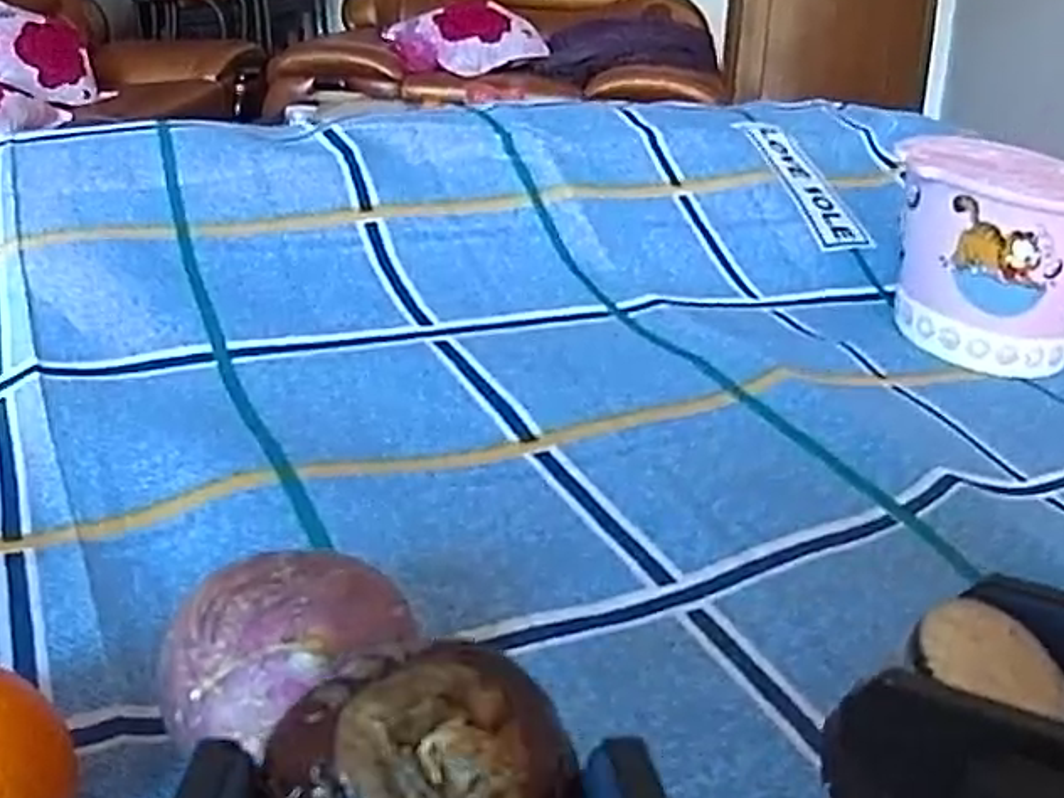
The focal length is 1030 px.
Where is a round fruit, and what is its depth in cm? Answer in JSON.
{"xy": [278, 643], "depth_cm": 16.8}
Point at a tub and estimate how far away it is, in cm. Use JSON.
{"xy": [994, 273], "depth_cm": 36.3}
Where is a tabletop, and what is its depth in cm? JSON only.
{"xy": [617, 401], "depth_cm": 33.3}
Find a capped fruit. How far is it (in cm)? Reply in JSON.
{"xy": [985, 652], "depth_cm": 14.1}
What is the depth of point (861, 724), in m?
0.134
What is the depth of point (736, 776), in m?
0.199
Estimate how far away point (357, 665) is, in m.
0.124
